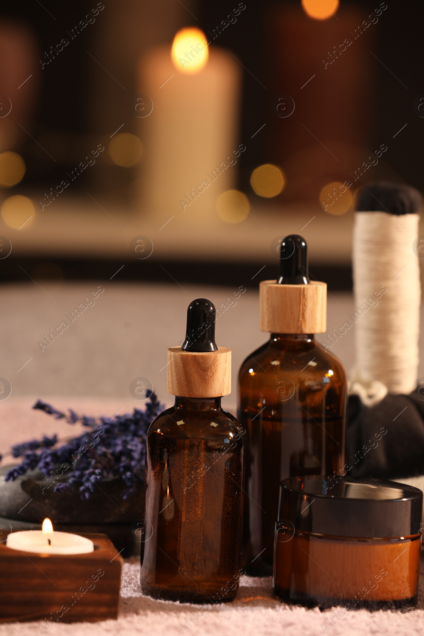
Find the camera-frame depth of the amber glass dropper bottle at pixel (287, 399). 44.8 centimeters
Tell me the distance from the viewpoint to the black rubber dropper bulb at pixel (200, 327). 41.0 centimeters
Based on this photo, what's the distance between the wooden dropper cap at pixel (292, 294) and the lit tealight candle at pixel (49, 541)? 14.9 centimeters
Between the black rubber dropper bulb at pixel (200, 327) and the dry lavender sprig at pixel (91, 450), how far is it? 9.9 centimeters
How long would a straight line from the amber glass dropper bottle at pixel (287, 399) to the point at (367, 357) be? 10.4 centimeters
